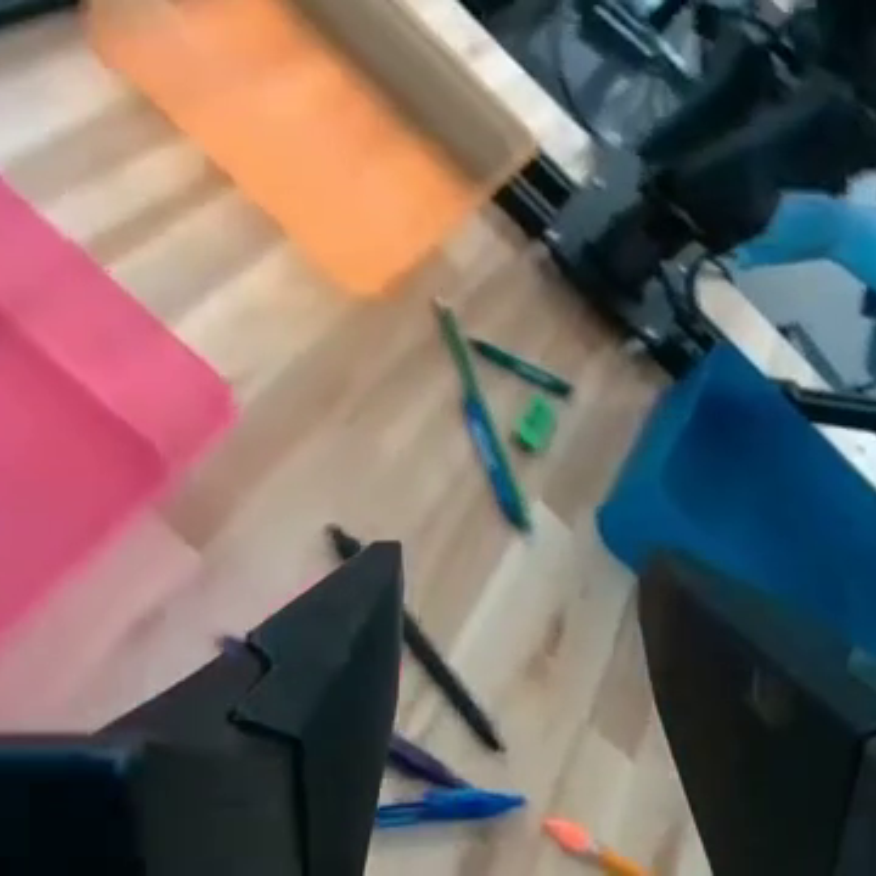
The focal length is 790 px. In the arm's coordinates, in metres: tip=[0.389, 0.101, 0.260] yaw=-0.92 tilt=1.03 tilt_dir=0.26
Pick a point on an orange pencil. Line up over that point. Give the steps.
Orange pencil: at (568, 830)
Going straight down, the gripper lands at: (121, 816)
Gap right in the picture ≈ 0.221 m
Gap up in the picture ≈ 0.006 m
Picture right, in the arm's axes = (cos(yaw), sin(yaw)) = (cos(-0.92), sin(-0.92)) = (0.606, -0.796)
Picture up, in the arm's axes = (-sin(yaw), cos(yaw)) = (0.796, 0.606)
Move = gap right * picture right + gap up * picture up = 0.221 * (0.606, -0.796) + 0.006 * (0.796, 0.606) = (0.139, -0.172) m
Target = tip + move = (0.389, 0.101) + (0.139, -0.172) = (0.528, -0.071) m
Length of the move = sqrt(0.139^2 + (-0.172)^2) = 0.221 m
Lined up to begin with (within 0.02 m)? 0.221 >= 0.02, so no
